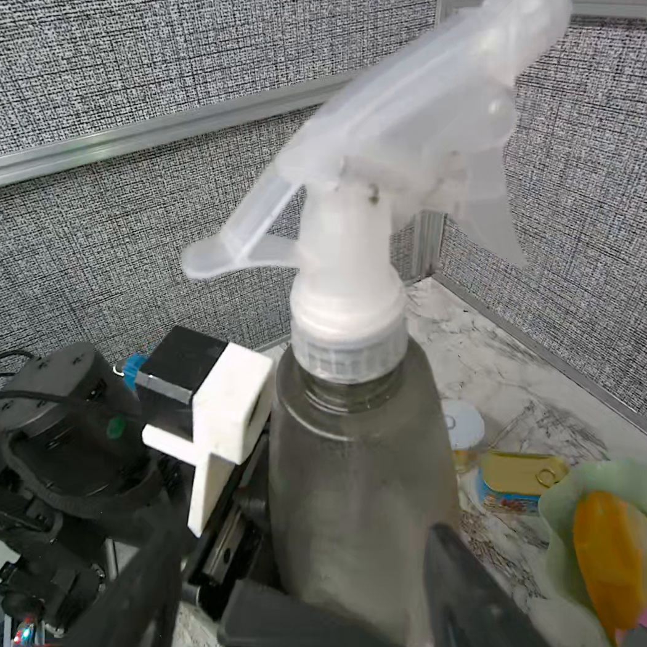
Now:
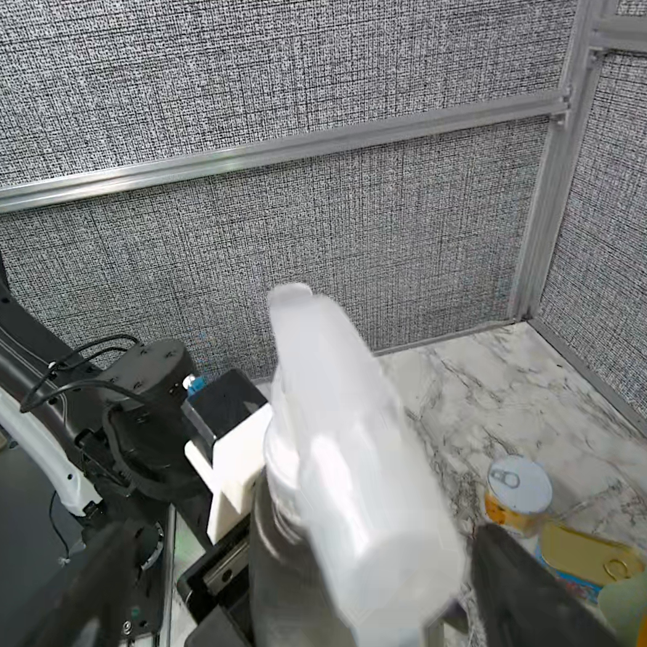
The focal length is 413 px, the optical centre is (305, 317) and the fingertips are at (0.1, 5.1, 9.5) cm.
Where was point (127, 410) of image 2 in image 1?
[34, 435]
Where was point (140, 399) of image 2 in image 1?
[61, 406]
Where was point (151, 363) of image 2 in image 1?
[57, 373]
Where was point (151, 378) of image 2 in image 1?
[61, 389]
